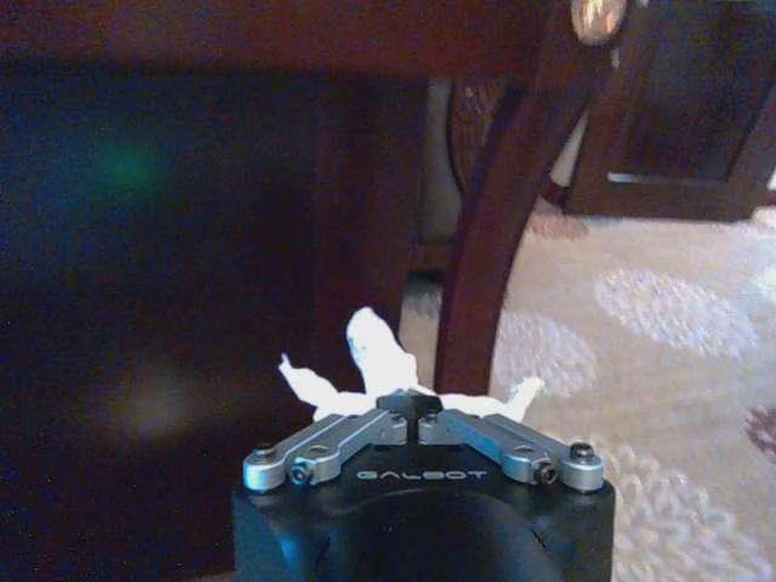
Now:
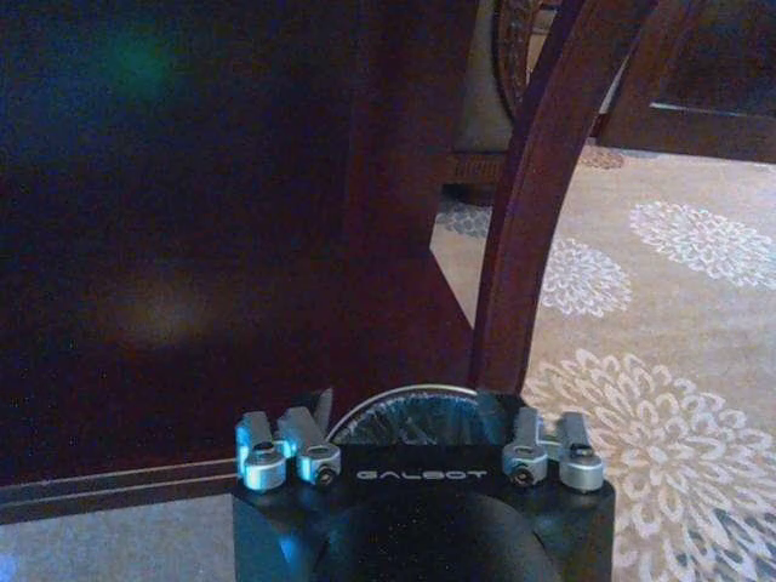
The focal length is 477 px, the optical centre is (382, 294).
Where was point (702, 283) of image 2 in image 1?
[664, 353]
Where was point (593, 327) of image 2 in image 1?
[560, 409]
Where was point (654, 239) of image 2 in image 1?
[617, 310]
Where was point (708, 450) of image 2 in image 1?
[674, 534]
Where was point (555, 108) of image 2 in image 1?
[478, 259]
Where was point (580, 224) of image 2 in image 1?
[547, 300]
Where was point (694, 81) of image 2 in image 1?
[645, 155]
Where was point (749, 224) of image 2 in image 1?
[709, 288]
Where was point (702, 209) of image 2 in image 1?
[663, 275]
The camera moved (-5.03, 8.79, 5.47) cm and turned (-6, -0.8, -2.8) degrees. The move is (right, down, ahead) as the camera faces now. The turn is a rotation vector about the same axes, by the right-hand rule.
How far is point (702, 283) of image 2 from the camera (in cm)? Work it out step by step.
Same point in image 1: (664, 353)
Lens distortion: small
With the camera's turn undone = (664, 353) rotated by (6, 0.8, 2.8) degrees = (668, 317)
Disparity in x = 668 - 702 = -34 px
Pixels from centre = 668 - 382 = 286 px
Depth = (focal length × move right - pixels from centre × move ahead) / disparity = (477 × (-5.03) - 286 × 5.47) / (-34) = (-2399.31 - 1564.42) / (-34) = -3963.73 / (-34) = 116.6 cm
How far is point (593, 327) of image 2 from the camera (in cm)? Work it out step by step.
Same point in image 1: (560, 409)
Lens distortion: small
With the camera's turn undone = (560, 409) rotated by (6, 0.8, 2.8) degrees = (559, 366)
Disparity in y = 366 - 327 = 39 px
Pixels from centre = 366 - 294 = 72 px
Depth = (focal length × move down - pixels from centre × move ahead) / disparity = (477 × 8.79 - 72 × 5.47) / 39 = (4192.83 - 393.84) / 39 = 3798.99 / 39 = 97.4 cm
